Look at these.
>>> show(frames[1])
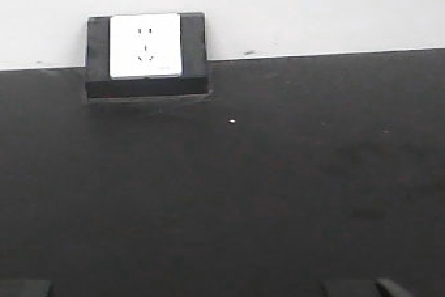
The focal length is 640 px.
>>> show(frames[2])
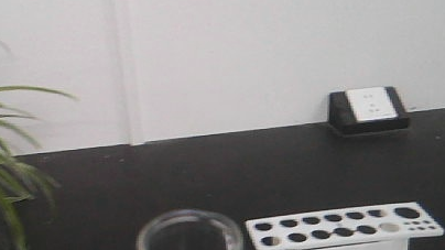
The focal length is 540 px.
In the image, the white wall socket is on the right.
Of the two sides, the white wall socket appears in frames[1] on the left.
